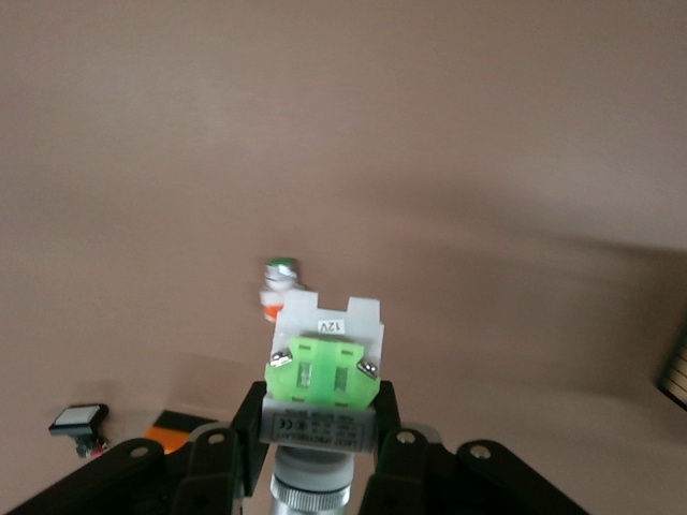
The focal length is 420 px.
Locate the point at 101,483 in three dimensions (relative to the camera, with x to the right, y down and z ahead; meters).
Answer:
(-0.057, 0.051, 0.095)

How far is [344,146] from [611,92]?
25.6 centimetres

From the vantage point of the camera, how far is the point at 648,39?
37.5 cm

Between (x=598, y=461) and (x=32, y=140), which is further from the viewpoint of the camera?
(x=598, y=461)

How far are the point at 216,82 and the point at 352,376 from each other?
351mm

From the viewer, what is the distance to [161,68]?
1.280ft

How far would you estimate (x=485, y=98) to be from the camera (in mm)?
391

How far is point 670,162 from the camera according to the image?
0.402m

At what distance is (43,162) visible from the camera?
414 mm

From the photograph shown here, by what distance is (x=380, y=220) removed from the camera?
0.422 metres

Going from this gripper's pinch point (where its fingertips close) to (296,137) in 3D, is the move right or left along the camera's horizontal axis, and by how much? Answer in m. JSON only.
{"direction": "left", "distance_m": 0.038}

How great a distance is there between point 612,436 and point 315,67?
1.712 ft

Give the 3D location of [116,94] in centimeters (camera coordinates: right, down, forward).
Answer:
(-22.2, -16.1, 39.7)

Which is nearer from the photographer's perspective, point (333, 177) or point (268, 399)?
point (268, 399)

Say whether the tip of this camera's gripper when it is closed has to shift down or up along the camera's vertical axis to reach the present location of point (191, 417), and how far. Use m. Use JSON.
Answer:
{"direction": "down", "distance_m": 0.119}

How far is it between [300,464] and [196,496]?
0.197ft

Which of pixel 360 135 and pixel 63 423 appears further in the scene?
pixel 63 423

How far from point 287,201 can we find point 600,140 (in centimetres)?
31.1

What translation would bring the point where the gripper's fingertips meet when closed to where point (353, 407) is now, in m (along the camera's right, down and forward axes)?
(0.013, -0.014, -0.026)

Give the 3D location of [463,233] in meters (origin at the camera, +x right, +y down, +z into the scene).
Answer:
(0.118, -0.029, 0.424)

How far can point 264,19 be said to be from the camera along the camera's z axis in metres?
0.378

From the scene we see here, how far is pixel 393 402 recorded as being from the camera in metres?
0.144

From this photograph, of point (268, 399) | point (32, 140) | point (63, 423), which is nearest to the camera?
point (268, 399)

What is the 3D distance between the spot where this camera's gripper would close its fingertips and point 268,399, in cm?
3.3

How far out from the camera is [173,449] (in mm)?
430

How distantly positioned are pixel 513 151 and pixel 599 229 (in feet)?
0.398

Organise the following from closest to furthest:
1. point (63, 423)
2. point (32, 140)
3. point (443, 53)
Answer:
1. point (443, 53)
2. point (32, 140)
3. point (63, 423)
